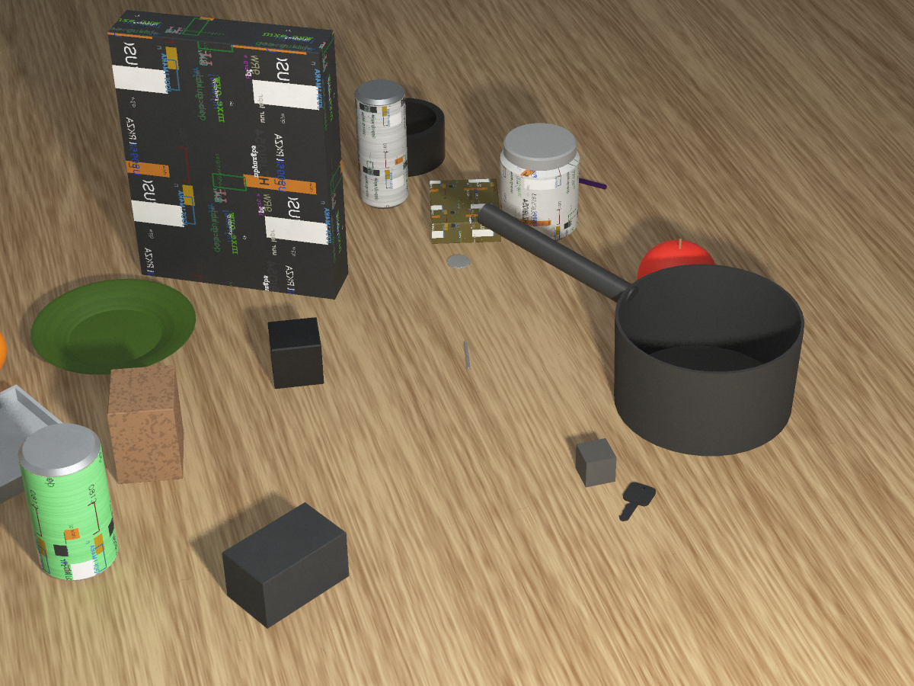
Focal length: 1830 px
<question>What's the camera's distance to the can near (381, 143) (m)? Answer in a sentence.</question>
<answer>It's roughly 1.93 m from the lens.</answer>
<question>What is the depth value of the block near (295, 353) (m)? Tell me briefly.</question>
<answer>Close to 1.71 m.</answer>
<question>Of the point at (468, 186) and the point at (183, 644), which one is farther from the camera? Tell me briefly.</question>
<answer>The point at (468, 186).</answer>
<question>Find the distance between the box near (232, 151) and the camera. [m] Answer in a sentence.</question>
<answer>I'd estimate 1.77 m.</answer>
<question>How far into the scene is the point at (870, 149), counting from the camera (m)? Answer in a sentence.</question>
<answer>The depth is 2.07 m.</answer>
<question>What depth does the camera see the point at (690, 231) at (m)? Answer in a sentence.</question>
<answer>I'd estimate 1.94 m.</answer>
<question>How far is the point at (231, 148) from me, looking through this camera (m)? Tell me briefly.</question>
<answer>1.77 m, roughly.</answer>
